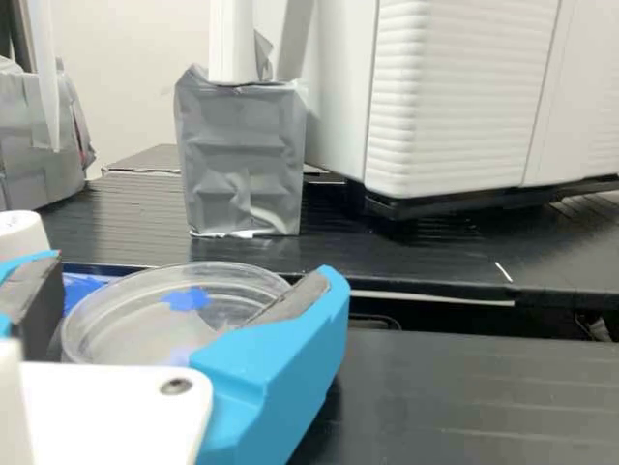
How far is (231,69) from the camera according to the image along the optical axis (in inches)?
11.00

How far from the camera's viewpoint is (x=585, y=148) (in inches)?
14.65

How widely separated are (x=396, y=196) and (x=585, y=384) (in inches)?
6.49

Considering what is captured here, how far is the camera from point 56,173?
395mm

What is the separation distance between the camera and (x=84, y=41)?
0.98 m

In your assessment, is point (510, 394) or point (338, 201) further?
point (338, 201)

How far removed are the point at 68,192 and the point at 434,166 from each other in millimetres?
343

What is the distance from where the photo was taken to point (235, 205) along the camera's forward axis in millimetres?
327

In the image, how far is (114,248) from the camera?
0.31 m

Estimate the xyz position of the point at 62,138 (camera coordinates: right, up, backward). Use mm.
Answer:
(-235, 88, -400)

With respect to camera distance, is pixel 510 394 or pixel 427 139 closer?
pixel 510 394

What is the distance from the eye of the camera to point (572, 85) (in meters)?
0.34

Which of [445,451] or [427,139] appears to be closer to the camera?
[445,451]

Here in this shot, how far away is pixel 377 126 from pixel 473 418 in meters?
0.21

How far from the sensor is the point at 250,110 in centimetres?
30.3

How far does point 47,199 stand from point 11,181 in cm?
4.2

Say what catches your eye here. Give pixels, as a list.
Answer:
- dish (141, 333)

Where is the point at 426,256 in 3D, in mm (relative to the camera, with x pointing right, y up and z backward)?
(81, -17, -302)
